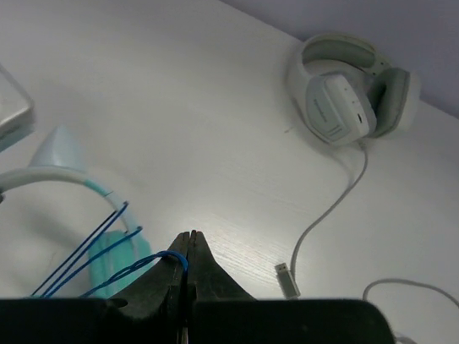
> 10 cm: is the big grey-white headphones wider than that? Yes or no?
yes
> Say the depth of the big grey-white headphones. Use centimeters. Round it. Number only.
46
